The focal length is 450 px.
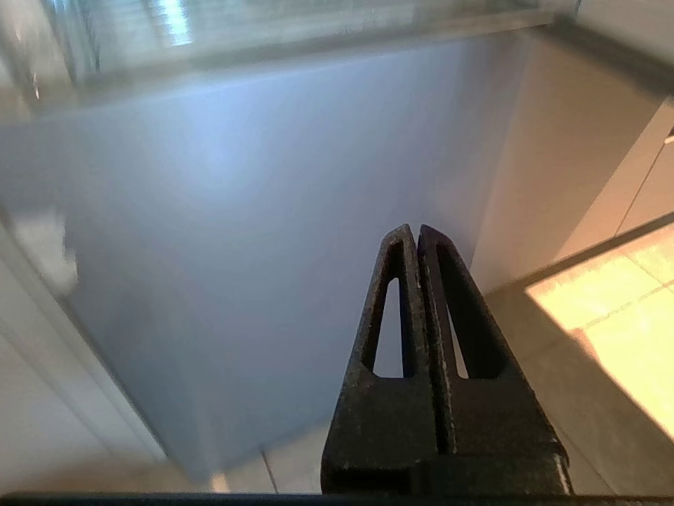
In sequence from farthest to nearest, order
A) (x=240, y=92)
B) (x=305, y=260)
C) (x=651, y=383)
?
(x=651, y=383) > (x=305, y=260) > (x=240, y=92)

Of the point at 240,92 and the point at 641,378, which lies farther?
the point at 641,378

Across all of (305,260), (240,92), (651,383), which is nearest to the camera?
(240,92)

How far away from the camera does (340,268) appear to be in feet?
2.228

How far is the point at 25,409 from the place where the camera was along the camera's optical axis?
709 mm

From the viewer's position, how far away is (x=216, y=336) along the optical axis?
2.155ft

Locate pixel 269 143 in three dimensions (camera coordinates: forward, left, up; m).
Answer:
(0.494, 0.072, 0.118)

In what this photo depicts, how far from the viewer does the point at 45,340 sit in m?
0.650

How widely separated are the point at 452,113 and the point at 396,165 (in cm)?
9.8

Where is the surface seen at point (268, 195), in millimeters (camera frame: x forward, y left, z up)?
(538, 79, 67)

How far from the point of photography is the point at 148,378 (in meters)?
0.655

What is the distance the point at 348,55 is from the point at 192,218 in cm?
24.1

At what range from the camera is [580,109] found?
31.93 inches

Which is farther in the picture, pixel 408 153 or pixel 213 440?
pixel 213 440

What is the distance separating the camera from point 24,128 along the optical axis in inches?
15.50

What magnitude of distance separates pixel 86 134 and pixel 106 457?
27.32 inches

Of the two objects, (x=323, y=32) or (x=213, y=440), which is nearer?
(x=323, y=32)

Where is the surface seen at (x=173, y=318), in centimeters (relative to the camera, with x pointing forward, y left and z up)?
(59.9, 20.7, -8.3)

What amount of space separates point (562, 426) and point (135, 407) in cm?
87.4

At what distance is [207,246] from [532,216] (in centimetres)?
73.1

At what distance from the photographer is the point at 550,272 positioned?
1303 mm

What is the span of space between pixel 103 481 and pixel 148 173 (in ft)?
2.428

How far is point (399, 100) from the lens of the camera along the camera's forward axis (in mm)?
530
